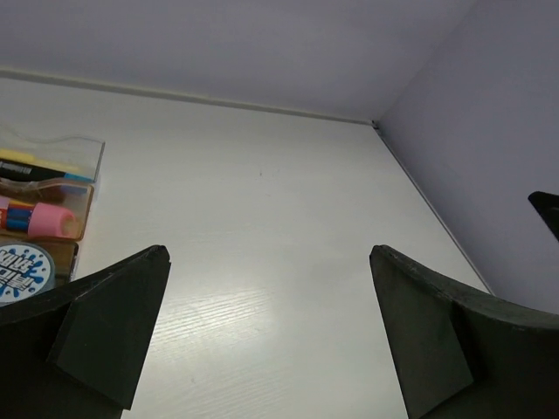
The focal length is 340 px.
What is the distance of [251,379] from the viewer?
414 mm

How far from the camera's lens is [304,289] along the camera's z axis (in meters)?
0.530

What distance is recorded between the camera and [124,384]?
110 mm

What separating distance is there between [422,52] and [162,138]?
668mm

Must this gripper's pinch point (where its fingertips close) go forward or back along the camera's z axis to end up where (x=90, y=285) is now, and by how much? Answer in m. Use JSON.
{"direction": "back", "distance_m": 0.053}

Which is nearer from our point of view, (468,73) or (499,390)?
(499,390)

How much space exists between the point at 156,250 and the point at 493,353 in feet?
0.388

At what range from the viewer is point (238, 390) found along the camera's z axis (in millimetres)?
399

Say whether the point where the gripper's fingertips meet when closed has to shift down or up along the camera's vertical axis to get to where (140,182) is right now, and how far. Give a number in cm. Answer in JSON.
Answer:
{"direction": "up", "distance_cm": 6.4}

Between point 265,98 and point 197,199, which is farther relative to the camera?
point 265,98

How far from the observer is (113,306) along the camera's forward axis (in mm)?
103

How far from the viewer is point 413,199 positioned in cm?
83.6

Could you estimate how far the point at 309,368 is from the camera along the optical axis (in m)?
0.455

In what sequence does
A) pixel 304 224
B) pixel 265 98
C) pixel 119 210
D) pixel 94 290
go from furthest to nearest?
pixel 265 98 → pixel 304 224 → pixel 119 210 → pixel 94 290

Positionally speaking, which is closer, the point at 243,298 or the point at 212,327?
the point at 212,327

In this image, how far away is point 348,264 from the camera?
604 mm

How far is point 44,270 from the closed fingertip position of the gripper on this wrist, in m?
0.278

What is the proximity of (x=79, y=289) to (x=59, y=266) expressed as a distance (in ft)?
0.962

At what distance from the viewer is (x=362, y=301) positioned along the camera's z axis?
56.7 cm

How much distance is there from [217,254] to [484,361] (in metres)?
0.452

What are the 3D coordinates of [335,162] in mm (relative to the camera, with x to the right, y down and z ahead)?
(123, -118, 779)

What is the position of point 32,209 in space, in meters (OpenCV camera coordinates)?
(-0.268, -0.005, 0.364)

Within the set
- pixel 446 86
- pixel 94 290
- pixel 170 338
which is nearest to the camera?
pixel 94 290

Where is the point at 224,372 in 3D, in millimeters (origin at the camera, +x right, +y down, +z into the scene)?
(-69, 188, 404)

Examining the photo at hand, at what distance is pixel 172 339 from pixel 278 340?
0.456ft

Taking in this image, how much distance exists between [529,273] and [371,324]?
1.440 ft

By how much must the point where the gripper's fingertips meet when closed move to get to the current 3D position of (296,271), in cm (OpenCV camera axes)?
(2.9, 7.4, 39.5)
